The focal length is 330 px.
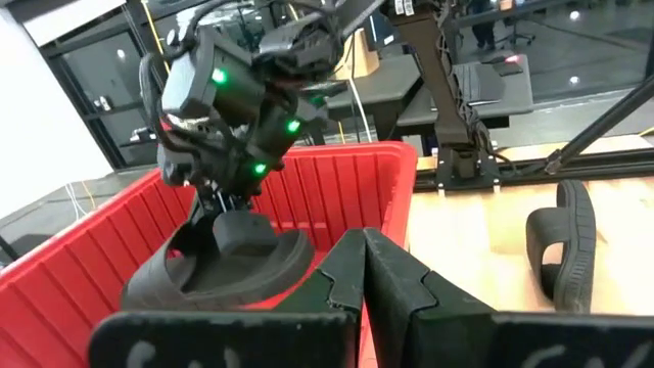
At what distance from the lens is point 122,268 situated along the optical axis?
492mm

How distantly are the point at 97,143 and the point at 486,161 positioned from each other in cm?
553.7

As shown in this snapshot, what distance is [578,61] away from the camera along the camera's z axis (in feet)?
10.649

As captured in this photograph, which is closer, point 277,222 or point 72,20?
point 277,222

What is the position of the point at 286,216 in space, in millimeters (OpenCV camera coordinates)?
(-78, 51, 598)

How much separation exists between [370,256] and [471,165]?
67.4 centimetres

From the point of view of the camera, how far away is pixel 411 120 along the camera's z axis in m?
1.001

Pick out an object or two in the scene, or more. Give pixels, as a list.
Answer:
- black slide (226, 260)

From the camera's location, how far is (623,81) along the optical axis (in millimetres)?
3217

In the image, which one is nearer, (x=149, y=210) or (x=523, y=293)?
(x=523, y=293)

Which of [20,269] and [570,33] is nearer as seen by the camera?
[20,269]

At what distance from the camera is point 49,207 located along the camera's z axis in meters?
3.863

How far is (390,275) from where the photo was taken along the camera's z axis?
72 mm

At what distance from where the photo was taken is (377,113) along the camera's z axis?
1047mm

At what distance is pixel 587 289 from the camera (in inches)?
13.99

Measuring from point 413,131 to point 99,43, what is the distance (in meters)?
4.816

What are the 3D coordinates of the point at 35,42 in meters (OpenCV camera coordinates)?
(-3.795, -1.871, 4.221)

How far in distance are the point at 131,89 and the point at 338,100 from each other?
4.391m
